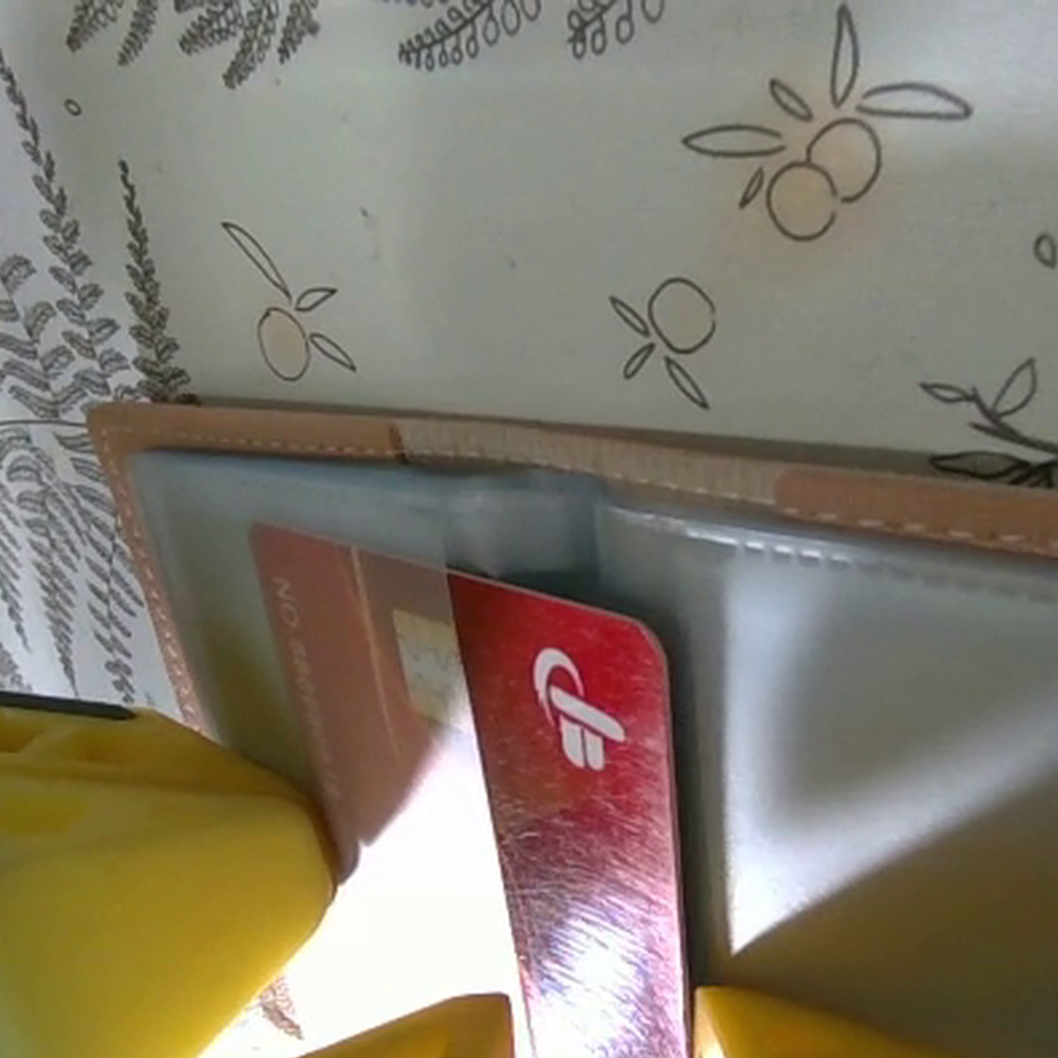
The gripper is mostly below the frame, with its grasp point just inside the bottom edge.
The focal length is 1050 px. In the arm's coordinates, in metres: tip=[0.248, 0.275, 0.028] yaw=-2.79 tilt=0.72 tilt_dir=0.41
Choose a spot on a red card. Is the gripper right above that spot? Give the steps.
Red card: at (571, 804)
Going straight down, the gripper lands at: (647, 1000)
Error right in the picture ~ -0.008 m
Error up in the picture ~ 0.019 m
Picture right, in the arm's axes = (cos(yaw), sin(yaw)) = (cos(-2.79), sin(-2.79)) = (-0.939, -0.344)
Picture up, in the arm's axes = (-sin(yaw), cos(yaw)) = (0.344, -0.939)
Move = error right * picture right + error up * picture up = -0.008 * (-0.939, -0.344) + 0.019 * (0.344, -0.939) = (0.014, -0.015) m
Goal = tip + move = (0.248, 0.275) + (0.014, -0.015) = (0.262, 0.260) m
Length of the move = sqrt(0.014**2 + (-0.015)**2) = 0.021 m
Lined up (within 0.02 m)? 0.021 >= 0.02, so no
